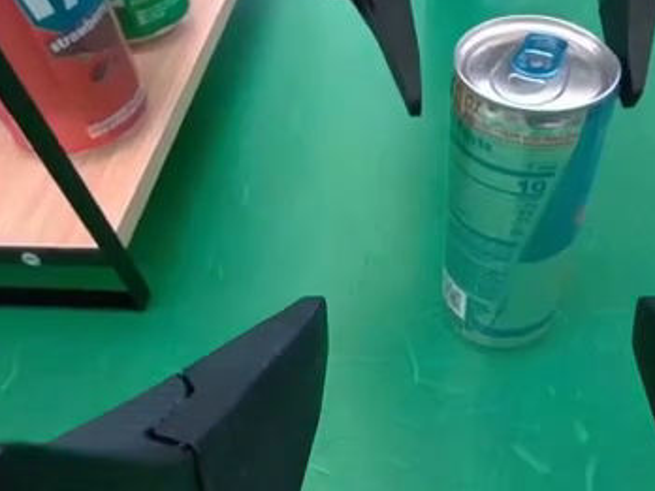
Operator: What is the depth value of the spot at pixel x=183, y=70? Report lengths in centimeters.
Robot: About 35.2 cm from the camera.
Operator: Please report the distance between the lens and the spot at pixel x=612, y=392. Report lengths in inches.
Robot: The camera is 9.9 in from the spot at pixel x=612, y=392.
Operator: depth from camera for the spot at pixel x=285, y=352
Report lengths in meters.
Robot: About 0.084 m.
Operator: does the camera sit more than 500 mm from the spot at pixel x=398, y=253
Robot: no
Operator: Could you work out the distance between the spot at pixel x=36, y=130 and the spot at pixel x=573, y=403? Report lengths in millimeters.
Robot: I get 232 mm.
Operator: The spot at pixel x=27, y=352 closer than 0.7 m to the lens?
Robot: yes
